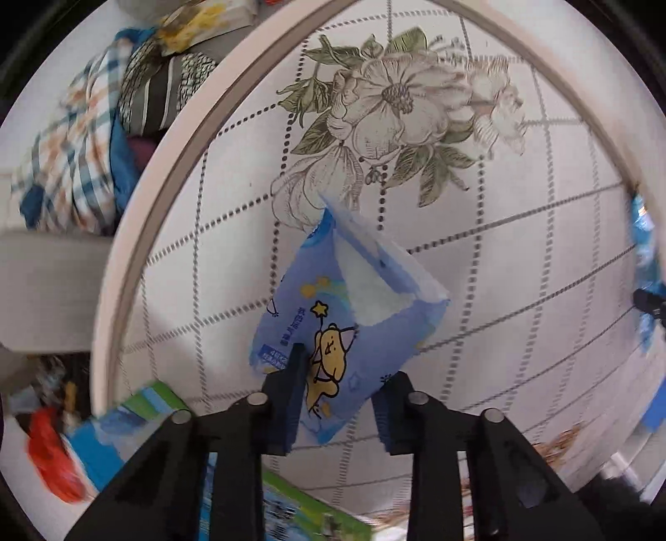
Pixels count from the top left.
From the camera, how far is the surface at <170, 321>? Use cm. about 12.6 centimeters
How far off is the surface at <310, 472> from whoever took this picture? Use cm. about 13.3 centimeters
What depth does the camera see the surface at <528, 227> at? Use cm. about 9.3 centimeters
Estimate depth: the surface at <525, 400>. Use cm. about 10.7 centimeters
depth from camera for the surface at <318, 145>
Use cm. about 10.0 centimeters
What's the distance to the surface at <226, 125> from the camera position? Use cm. about 10.3 centimeters
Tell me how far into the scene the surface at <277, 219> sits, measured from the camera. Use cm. about 10.8 centimeters
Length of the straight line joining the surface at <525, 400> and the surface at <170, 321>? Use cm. about 21.4 centimeters
